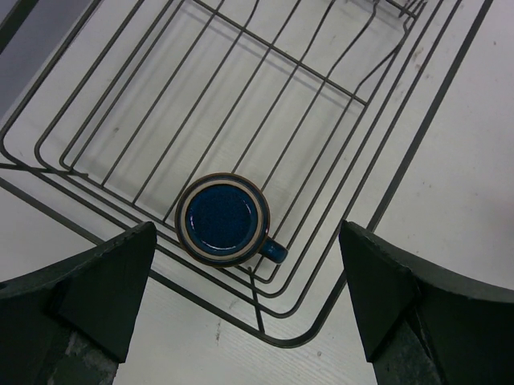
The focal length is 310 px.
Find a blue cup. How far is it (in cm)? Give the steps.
Location: (222, 214)
Endpoints: (175, 222), (269, 217)
Size in pixels = √((269 − 175)² + (222 − 217)²) = 94 px
True size ≈ 5.8 cm
Depth = focal length × true size / size in pixels = 310 × 5.8 / 94 = 19.1 cm
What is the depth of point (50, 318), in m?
0.077
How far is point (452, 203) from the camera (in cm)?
32.1
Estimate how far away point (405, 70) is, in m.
0.329
